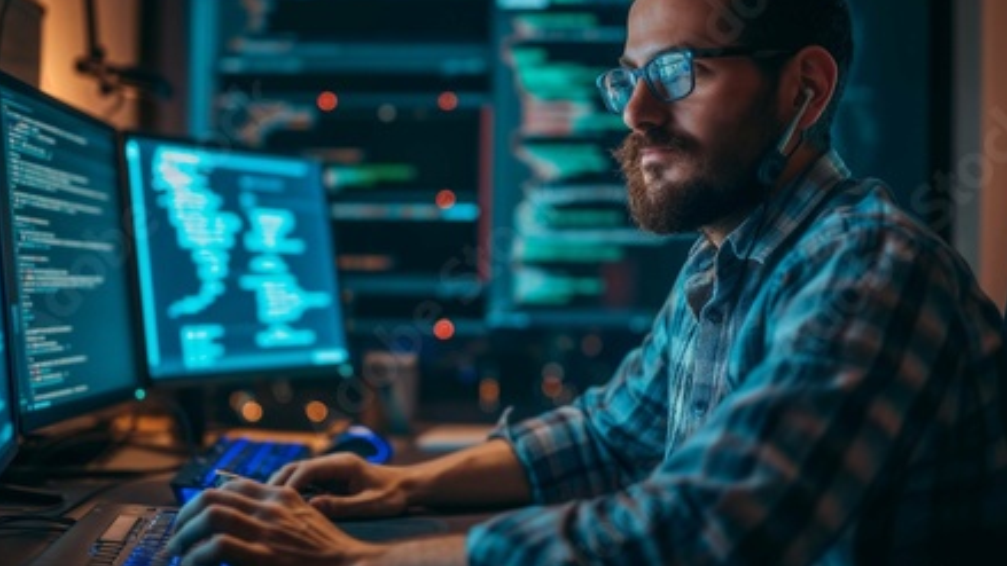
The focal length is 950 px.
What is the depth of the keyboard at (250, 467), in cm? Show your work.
Endpoints: (171, 488), (309, 447)
Physical span ≈ 18.3 cm
Span in pixels = √((309 - 171)² + (488 - 447)²) = 144 px
Distance from the camera = focal length · physical span / span in pixels = 950 · 18.3 / 144 = 120.7 cm
